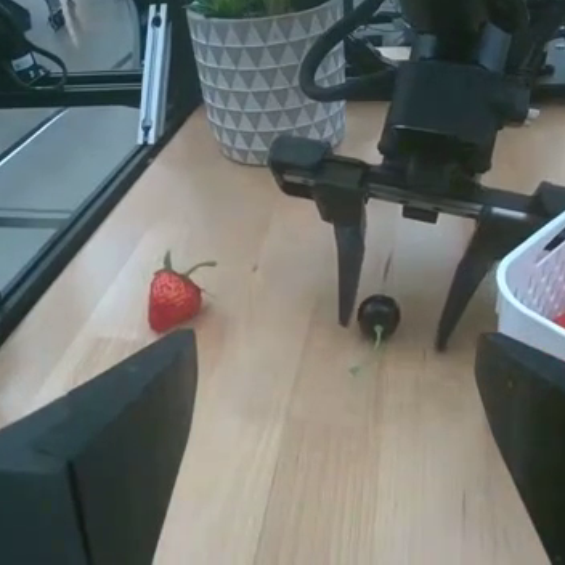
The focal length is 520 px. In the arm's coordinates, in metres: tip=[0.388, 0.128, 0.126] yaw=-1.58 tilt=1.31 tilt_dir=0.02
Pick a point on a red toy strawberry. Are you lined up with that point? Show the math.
Red toy strawberry: at (175, 292)
Spot straight below the gripper: below the image
Gap right in the image ~ -0.093 m
Gap up in the image ~ 0.165 m
Image right, in the arm's axes = (cos(yaw), sin(yaw)) = (cos(-1.58), sin(-1.58)) = (-0.009, -1.000)
Image up, in the arm's axes = (-sin(yaw), cos(yaw)) = (1.000, -0.009)
Move = gap right * image right + gap up * image up = -0.093 * (-0.009, -1.000) + 0.165 * (1.000, -0.009) = (0.166, 0.092) m
New position = tip + move = (0.388, 0.128) + (0.166, 0.092) = (0.554, 0.220) m
Distance to move = sqrt(0.166**2 + 0.092**2) = 0.190 m
Lined up (within 0.02 m)? 0.190 >= 0.02, so no
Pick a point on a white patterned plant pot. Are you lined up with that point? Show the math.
White patterned plant pot: at (251, 50)
Spot straight below the gripper: below the image
Gap right in the image ~ -0.046 m
Gap up in the image ~ 0.355 m
Image right, in the arm's axes = (cos(yaw), sin(yaw)) = (cos(-1.58), sin(-1.58)) = (-0.009, -1.000)
Image up, in the arm's axes = (-sin(yaw), cos(yaw)) = (1.000, -0.009)
Move = gap right * image right + gap up * image up = -0.046 * (-0.009, -1.000) + 0.355 * (1.000, -0.009) = (0.355, 0.043) m
New position = tip + move = (0.388, 0.128) + (0.355, 0.043) = (0.743, 0.171) m
Distance to move = sqrt(0.355**2 + 0.043**2) = 0.358 m
Lined up (within 0.02 m)? 0.358 >= 0.02, so no
